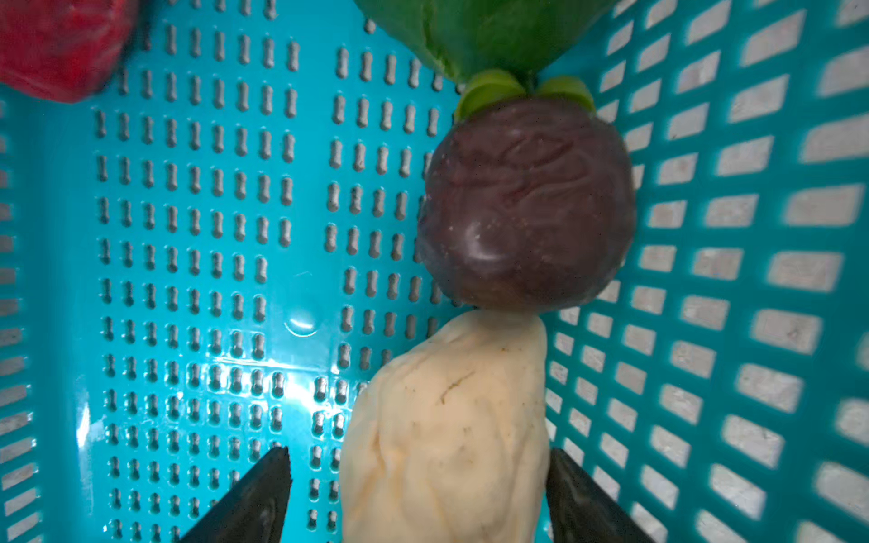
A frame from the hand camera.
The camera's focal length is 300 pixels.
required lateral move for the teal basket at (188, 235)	Left
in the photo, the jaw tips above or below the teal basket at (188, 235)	Below
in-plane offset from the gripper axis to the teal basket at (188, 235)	Left by 9.3 cm, then up by 5.0 cm
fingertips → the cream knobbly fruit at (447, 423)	2.4 cm
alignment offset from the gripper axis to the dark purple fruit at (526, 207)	Right by 2.6 cm, then up by 7.1 cm
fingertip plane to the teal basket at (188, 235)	6.0 cm
